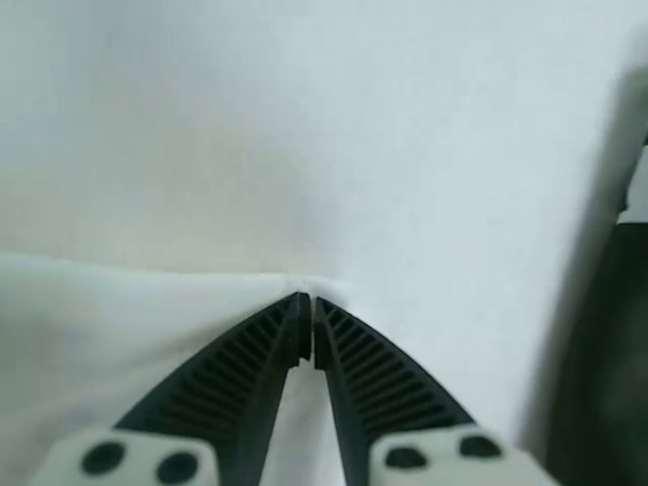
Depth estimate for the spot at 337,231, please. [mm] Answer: 123 mm
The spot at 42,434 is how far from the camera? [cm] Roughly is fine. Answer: 13 cm
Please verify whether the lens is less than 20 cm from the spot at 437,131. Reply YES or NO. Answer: YES
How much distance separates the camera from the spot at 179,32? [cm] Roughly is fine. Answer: 12 cm
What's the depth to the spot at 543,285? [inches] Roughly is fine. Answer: 5 in
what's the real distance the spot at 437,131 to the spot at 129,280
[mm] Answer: 92 mm
